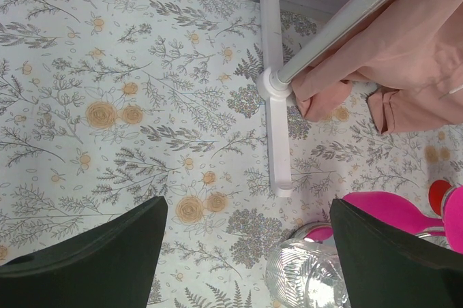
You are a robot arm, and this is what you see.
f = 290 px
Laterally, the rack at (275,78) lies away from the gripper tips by 3.5cm right.
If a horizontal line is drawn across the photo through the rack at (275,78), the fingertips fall below it.
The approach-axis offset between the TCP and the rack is 32.2cm.
